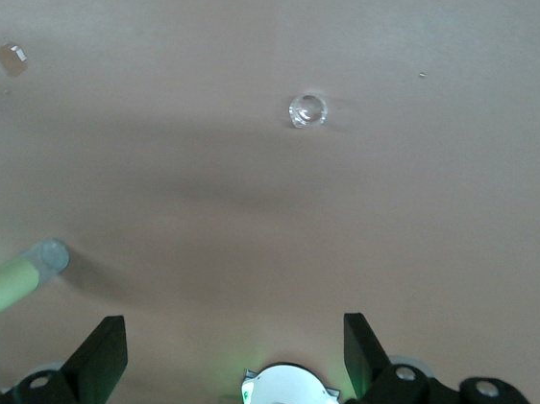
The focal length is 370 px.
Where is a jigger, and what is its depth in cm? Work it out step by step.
Location: (12, 59)
Opposite edges: (2, 45), (21, 72)
Size in pixels = √((21 − 2)² + (72 − 45)²) = 33 px
True size ≈ 5.6 cm
Distance from the camera = focal length × true size / size in pixels = 370 × 5.6 / 33 = 62.8 cm
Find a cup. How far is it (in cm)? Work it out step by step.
Location: (307, 109)
Opposite edges: (289, 115), (327, 105)
Size in pixels = √((327 − 289)² + (115 − 105)²) = 39 px
True size ≈ 6.0 cm
Distance from the camera = focal length × true size / size in pixels = 370 × 6.0 / 39 = 56.9 cm
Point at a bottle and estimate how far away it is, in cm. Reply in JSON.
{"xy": [3, 290], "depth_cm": 60.6}
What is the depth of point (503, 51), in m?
0.506
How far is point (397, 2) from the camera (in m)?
0.514
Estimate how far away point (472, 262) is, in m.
0.593
